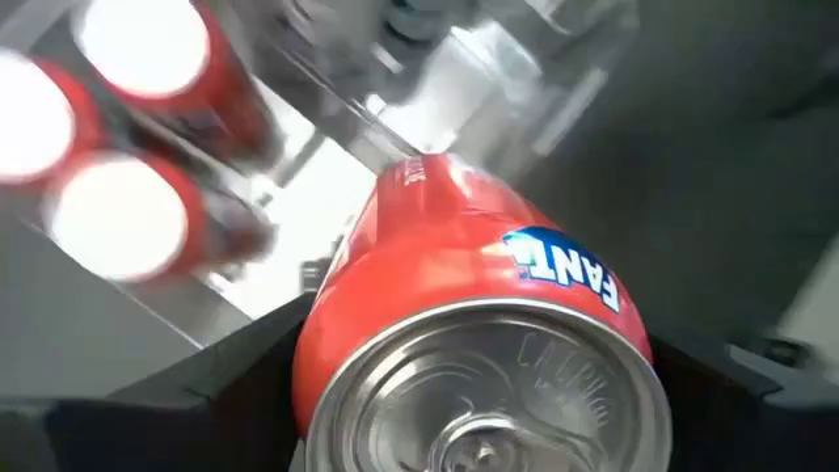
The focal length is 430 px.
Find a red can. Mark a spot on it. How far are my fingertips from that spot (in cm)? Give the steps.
Where the fingertips would meet: pixel (462, 315), depth ≈ 11.0 cm
Red can: pixel (479, 315), depth ≈ 6.2 cm
Ahead = object depth − fingertip depth = 6.2 − 11.0 = -4.8 cm
Right of the fingertips ≈ -0.2 cm
Down from the fingertips ≈ -0.8 cm
Straight-line distance = √(ahead² + right² + down²) = √((-4.8)² + (-0.2)² + (-0.8)²) = 4.9 cm
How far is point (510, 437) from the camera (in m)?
0.067
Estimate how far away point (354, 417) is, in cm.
6.5
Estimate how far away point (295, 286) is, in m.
0.326
